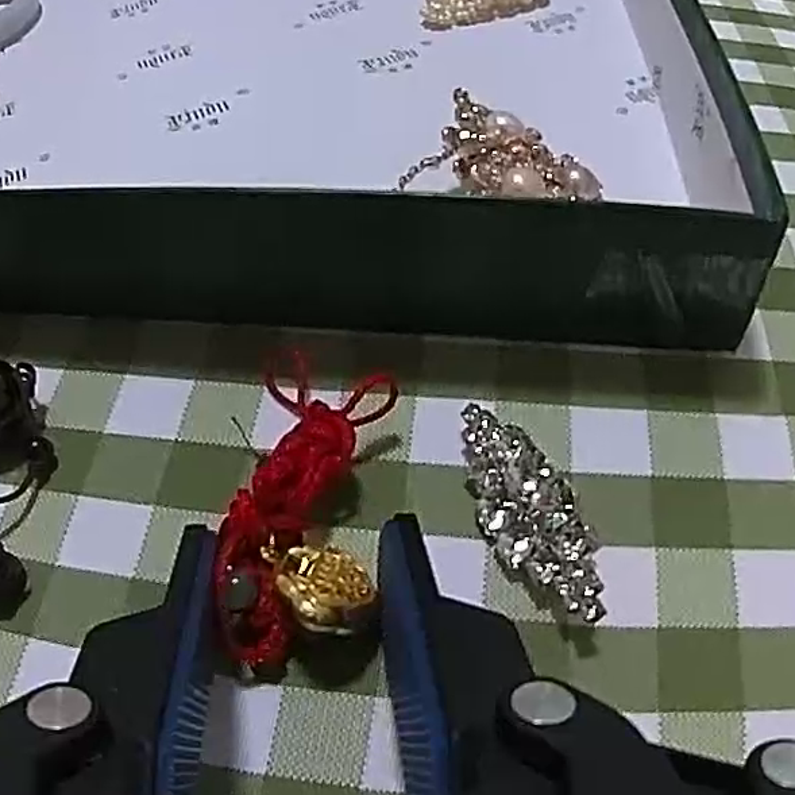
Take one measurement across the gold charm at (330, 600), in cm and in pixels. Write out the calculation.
Actual size ≈ 1.4 cm
Edges: (310, 545), (343, 634)
Apparent size = √((343 - 310)² + (634 - 545)²) = 95 px
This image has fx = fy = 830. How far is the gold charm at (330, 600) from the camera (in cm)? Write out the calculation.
Distance = focal length × actual size / apparent size = 830 × 1.4 / 95 = 12.2 cm
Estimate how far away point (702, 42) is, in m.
0.173
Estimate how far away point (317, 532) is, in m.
0.136
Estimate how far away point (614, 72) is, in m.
0.221
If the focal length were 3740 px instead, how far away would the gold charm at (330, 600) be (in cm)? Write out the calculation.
Distance = focal length × actual size / apparent size = 3740 × 1.4 / 95 = 55.1 cm
